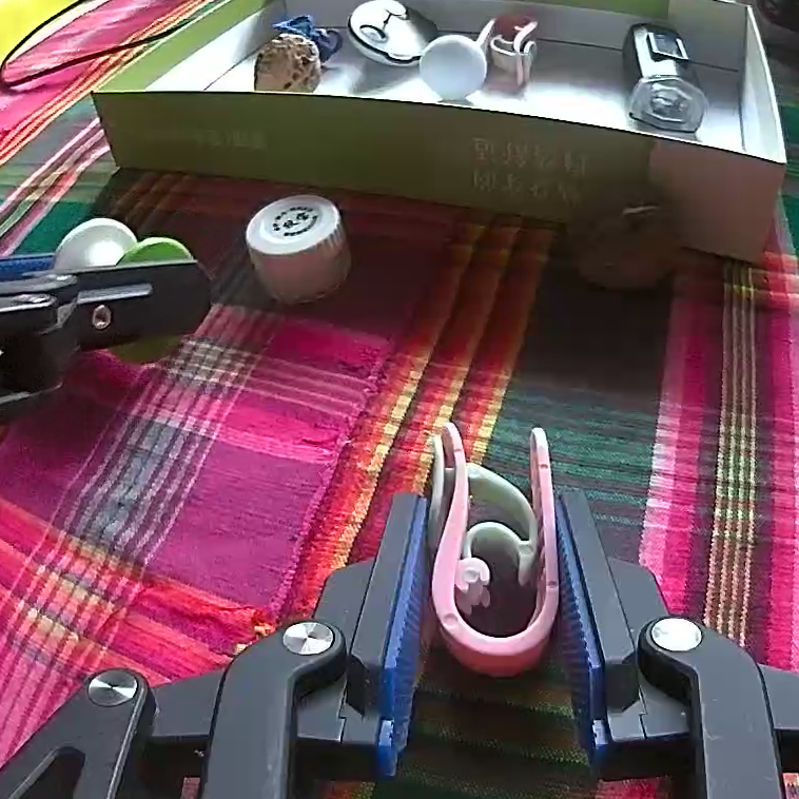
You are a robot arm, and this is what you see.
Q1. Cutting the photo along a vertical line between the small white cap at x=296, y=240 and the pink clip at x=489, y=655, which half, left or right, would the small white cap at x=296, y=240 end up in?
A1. left

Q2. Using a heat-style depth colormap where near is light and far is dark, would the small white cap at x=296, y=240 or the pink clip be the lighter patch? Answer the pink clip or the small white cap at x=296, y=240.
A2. the pink clip

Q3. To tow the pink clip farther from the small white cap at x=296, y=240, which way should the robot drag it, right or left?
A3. right

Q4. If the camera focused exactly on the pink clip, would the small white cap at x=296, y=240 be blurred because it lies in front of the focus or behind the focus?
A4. behind the focus

